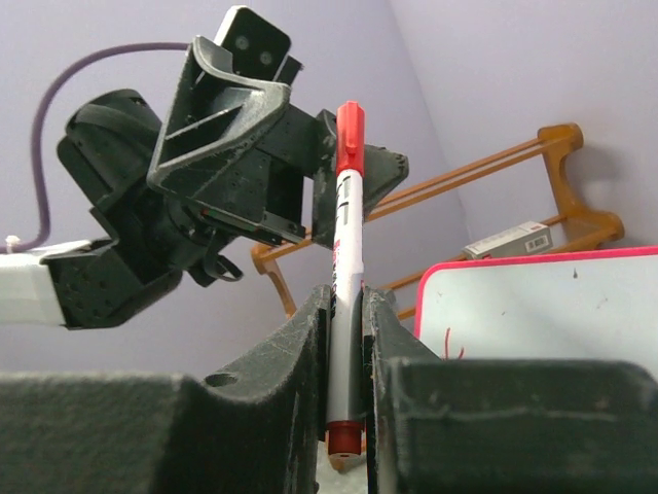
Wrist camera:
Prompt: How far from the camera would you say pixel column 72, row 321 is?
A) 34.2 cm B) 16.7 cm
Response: A

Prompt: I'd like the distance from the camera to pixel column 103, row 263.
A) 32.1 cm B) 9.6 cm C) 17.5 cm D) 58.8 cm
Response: A

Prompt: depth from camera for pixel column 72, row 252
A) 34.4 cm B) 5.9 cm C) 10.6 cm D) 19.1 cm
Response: A

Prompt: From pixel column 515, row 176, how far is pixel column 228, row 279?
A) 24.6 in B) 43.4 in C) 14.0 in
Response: A

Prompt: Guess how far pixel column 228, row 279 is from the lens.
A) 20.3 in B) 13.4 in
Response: B

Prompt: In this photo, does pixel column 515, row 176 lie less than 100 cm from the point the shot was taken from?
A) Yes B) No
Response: A

